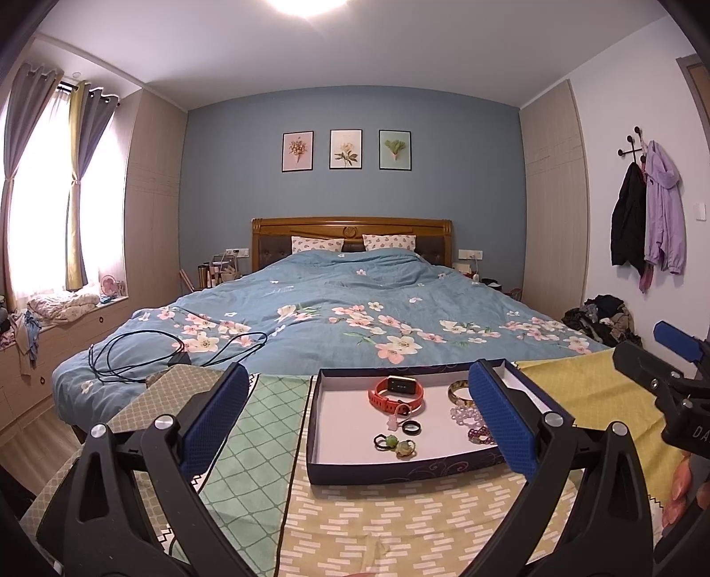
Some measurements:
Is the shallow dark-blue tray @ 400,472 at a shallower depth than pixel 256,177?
Yes
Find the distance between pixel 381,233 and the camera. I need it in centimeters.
Roughly 231.7 centimeters
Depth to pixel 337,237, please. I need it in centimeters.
Roughly 233.4 centimeters
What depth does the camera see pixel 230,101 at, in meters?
Roughly 2.178 meters
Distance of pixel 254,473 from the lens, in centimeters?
Roughly 20.5 centimeters
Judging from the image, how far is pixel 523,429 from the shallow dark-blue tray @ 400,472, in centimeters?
Roughly 18.6 centimeters
